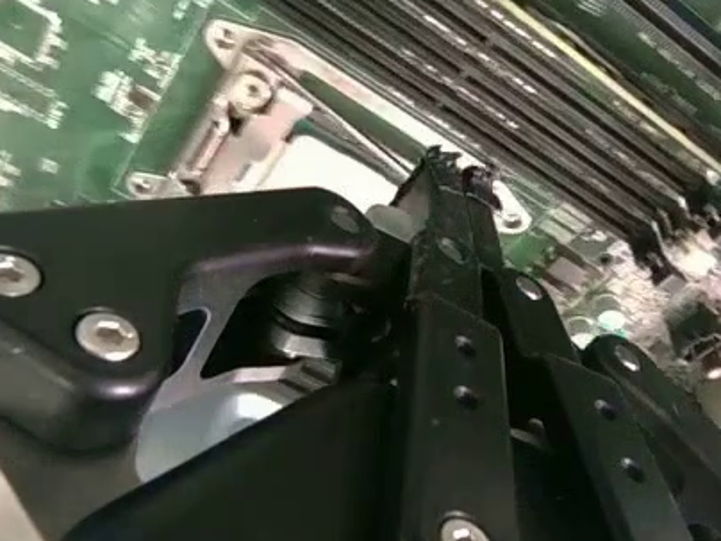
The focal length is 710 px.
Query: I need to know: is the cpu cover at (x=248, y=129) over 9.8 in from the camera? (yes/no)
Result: no
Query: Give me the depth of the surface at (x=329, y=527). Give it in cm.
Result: 6.8 cm
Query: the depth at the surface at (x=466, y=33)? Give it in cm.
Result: 16.6 cm
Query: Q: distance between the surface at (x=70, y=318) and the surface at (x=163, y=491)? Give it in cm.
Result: 2.0 cm
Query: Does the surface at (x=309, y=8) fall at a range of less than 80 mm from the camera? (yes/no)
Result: no
